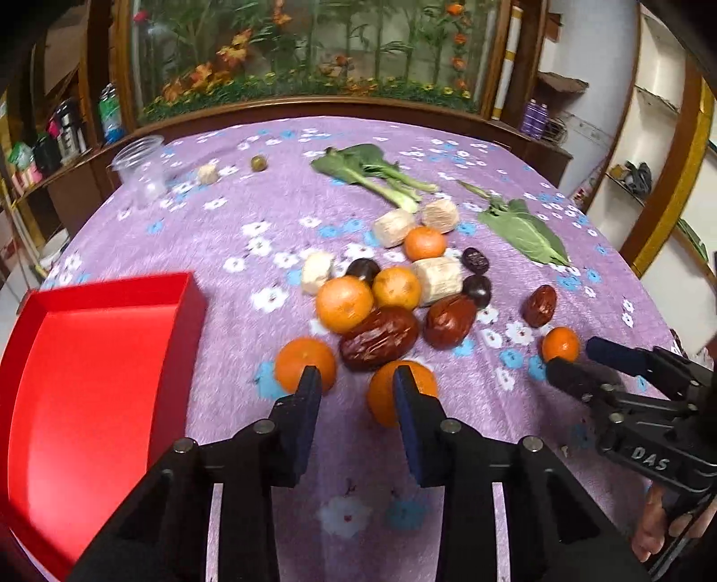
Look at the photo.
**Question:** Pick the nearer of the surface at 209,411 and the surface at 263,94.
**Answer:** The surface at 209,411.

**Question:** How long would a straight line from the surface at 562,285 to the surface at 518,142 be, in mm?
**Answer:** 1336 mm.

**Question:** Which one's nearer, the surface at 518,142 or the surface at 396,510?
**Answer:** The surface at 396,510.

